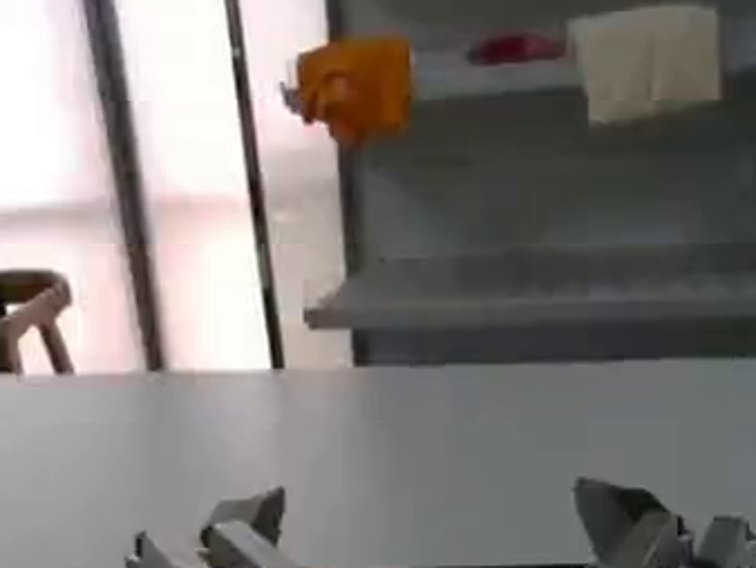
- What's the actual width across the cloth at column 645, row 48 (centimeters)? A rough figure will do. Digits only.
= 19
